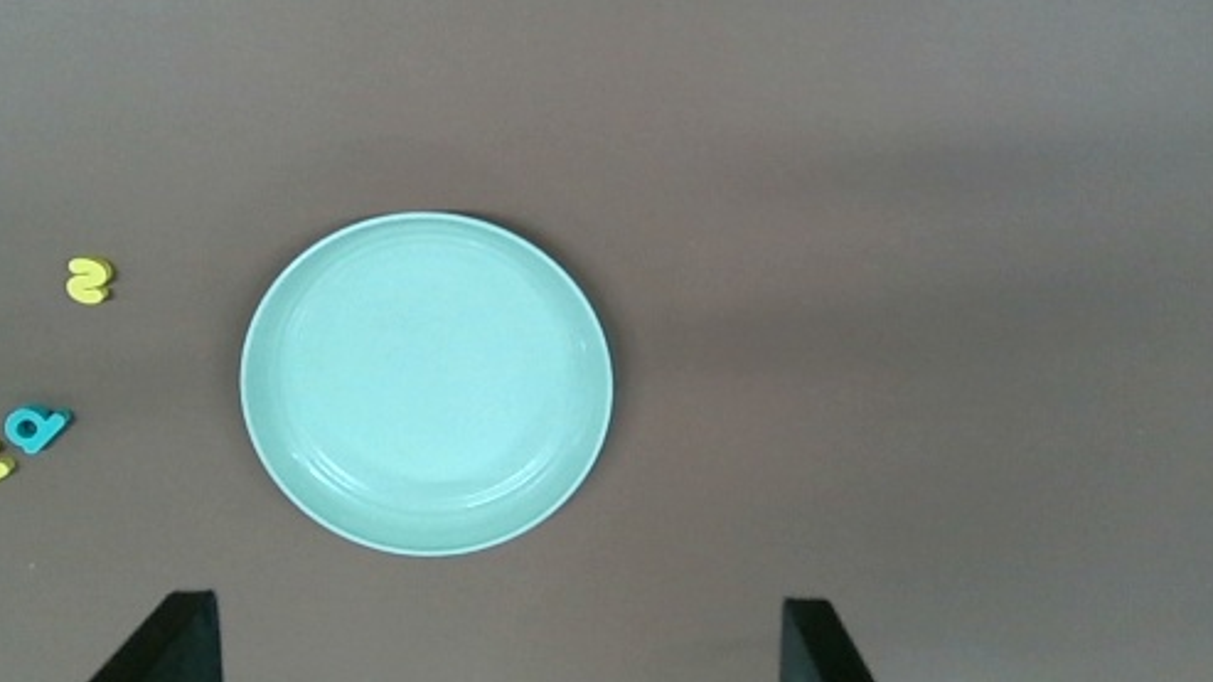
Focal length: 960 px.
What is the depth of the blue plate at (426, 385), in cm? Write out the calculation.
Physical size ~ 19.7 cm
Edges: (242, 384), (611, 384)
Apparent size = 611 - 242 = 369 px
Distance from the camera = focal length * physical size / apparent size = 960 * 19.7 / 369 = 51.3 cm
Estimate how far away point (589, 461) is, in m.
0.53
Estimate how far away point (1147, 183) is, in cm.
52.2
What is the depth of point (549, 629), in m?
0.58
